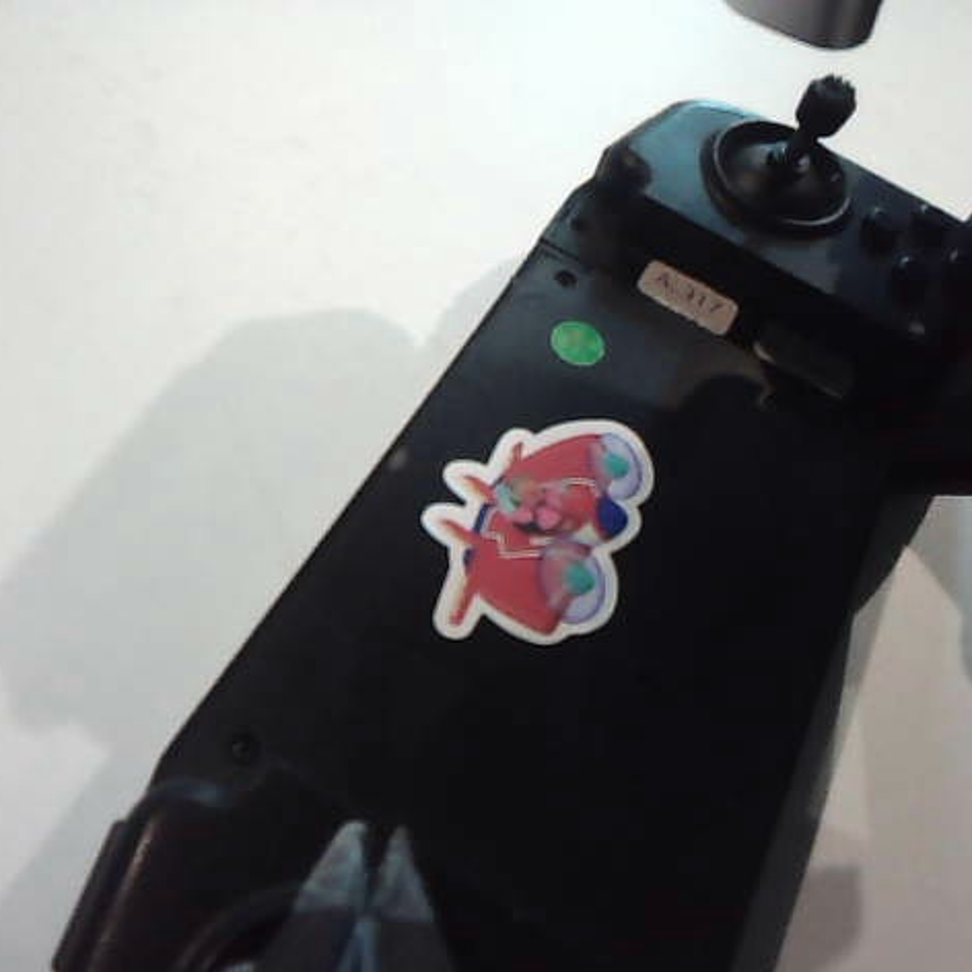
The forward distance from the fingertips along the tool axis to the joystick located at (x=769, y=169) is 13.1 centimeters.
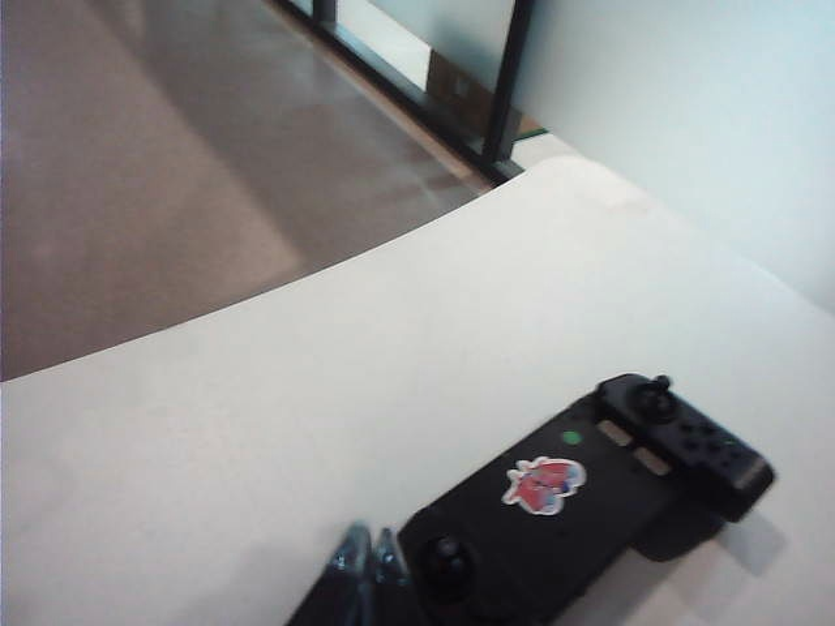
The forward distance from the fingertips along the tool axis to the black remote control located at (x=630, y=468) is 19.5 centimeters.
